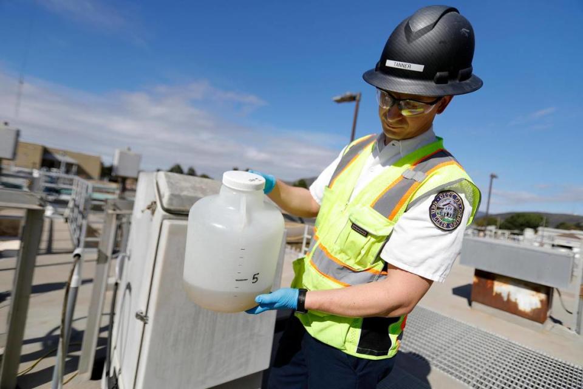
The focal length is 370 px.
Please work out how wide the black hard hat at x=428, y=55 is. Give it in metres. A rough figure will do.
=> The span of the black hard hat at x=428, y=55 from edge to edge is 0.29 metres.
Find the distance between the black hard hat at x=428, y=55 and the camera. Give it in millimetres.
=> The camera sees the black hard hat at x=428, y=55 at a depth of 907 millimetres.
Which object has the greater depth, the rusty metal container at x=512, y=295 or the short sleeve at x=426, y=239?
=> Comparing how far the rusty metal container at x=512, y=295 and the short sleeve at x=426, y=239 are from the camera, the farther is the rusty metal container.
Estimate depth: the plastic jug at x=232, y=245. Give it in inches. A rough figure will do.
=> The distance from the camera to the plastic jug at x=232, y=245 is 34 inches.
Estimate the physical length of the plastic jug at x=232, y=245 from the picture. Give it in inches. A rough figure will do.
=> The overall length of the plastic jug at x=232, y=245 works out to 14 inches.
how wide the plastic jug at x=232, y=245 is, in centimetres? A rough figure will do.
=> Width-wise, the plastic jug at x=232, y=245 comes in at 23 centimetres.
